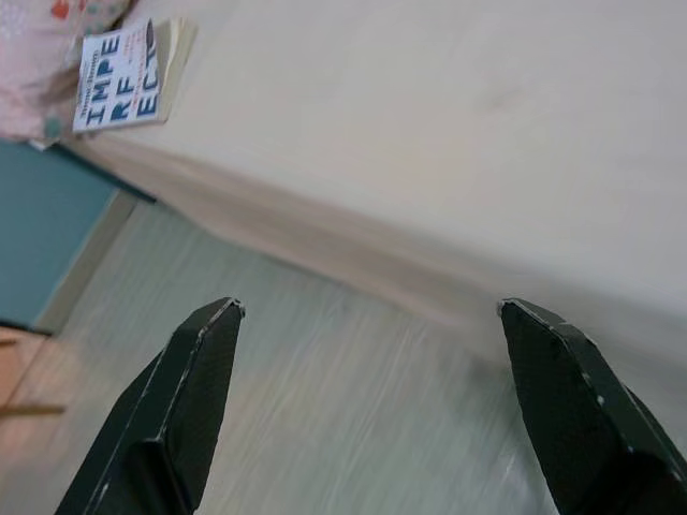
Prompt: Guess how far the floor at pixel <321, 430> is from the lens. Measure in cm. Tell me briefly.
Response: 81.2 cm or so.

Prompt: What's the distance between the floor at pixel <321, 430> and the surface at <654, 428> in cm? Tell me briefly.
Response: About 80.9 cm, straight-line.

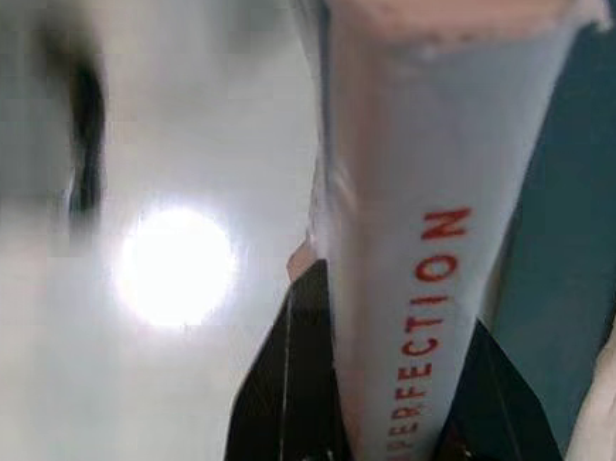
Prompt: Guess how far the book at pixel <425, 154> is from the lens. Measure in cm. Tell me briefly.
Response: 5.1 cm or so.

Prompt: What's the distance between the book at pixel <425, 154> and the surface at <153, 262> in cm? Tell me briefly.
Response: About 62.5 cm, straight-line.

